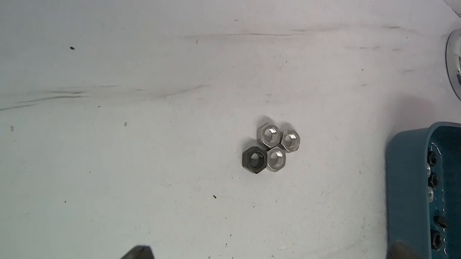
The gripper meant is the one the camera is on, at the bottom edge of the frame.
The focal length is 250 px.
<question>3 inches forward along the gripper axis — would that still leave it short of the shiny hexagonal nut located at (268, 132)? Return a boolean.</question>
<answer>true</answer>
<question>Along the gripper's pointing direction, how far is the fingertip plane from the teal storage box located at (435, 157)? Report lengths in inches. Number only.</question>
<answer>10.5</answer>
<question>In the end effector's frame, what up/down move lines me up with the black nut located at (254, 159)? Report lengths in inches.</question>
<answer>down 2.8</answer>
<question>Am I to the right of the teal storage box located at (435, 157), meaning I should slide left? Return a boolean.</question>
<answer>false</answer>
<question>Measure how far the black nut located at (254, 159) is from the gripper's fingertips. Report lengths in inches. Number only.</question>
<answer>6.6</answer>
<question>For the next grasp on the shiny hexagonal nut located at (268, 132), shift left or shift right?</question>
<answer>right</answer>
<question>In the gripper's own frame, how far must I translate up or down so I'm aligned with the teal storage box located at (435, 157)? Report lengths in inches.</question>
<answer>down 6.1</answer>
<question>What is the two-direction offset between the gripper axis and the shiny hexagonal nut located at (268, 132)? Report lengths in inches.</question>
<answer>right 0.4, then down 2.1</answer>
